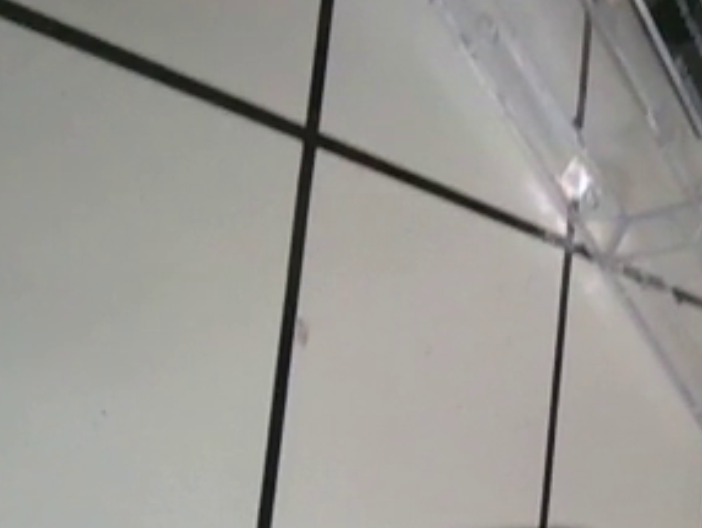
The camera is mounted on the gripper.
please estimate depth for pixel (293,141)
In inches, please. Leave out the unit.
8.9

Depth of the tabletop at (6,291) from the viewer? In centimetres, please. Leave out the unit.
18.0

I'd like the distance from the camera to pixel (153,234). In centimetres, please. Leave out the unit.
20.0

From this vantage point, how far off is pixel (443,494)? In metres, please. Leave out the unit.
0.247

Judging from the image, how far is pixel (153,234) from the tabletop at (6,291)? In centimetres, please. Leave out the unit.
3.1

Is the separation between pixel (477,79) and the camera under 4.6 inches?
No.

